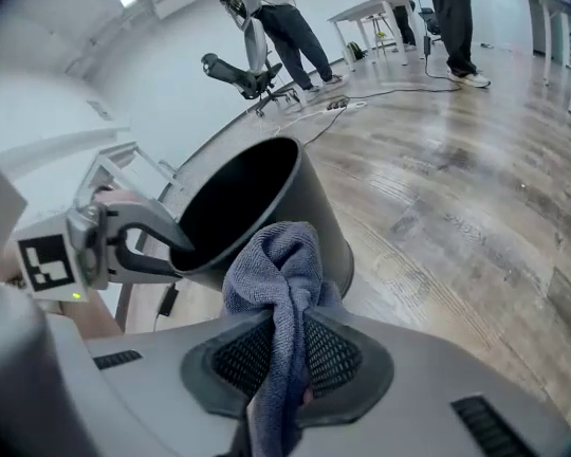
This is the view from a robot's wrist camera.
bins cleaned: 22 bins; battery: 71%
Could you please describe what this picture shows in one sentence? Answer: A gripper holds a grey-blue cloth against a dark bin that a second gripper is grasping by the rim, in a room with a wood-look floor, white tables, an office chair and people standing in the background.
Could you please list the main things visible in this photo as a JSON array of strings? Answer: ["cloth", "bin", "grippers", "black-and-white marker", "office chair", "tables", "stool", "cables", "power strip", "people's legs", "wooden floor"]
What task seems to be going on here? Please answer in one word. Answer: Wiping
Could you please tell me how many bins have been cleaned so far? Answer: So far, 22 bins have been cleaned.
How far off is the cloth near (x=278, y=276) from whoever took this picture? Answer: About 100 millimeters
